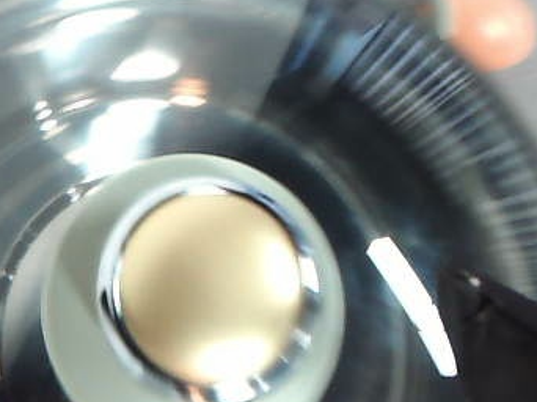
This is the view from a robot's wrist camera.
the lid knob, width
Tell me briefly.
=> The lid knob is approximately 3.9 centimeters in width.
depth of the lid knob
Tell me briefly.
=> From where the picture was taken, the lid knob is about 14.5 centimeters away.
